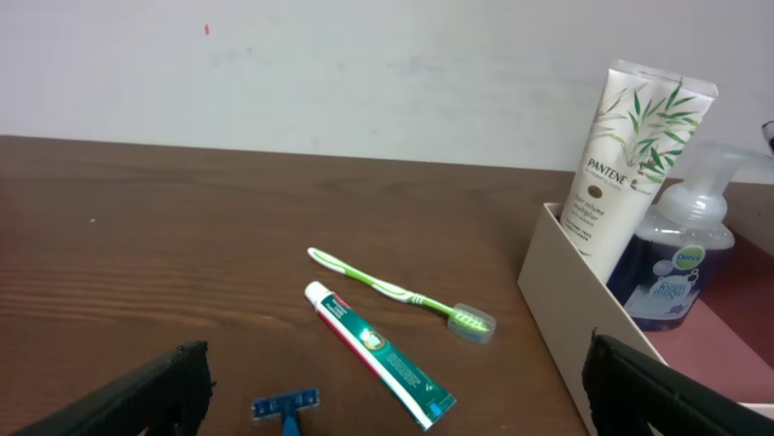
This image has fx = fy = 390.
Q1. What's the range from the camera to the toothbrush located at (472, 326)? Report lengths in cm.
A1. 32

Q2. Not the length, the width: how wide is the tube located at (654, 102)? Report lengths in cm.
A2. 6

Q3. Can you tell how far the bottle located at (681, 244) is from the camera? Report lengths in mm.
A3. 296

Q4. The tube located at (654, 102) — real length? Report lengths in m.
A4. 0.13

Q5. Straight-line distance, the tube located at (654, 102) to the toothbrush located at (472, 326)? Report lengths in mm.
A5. 202

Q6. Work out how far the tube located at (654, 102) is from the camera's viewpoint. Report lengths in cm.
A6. 25

